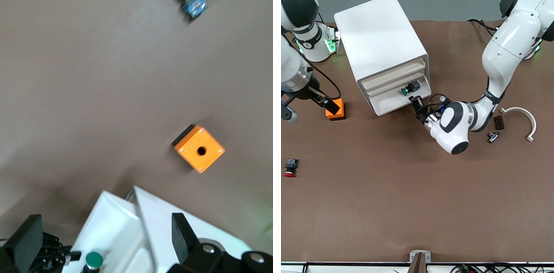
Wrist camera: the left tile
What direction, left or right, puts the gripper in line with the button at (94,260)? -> Left.
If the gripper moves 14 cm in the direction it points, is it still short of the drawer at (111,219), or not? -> Yes.
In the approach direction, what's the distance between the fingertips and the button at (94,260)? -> About 306 mm.
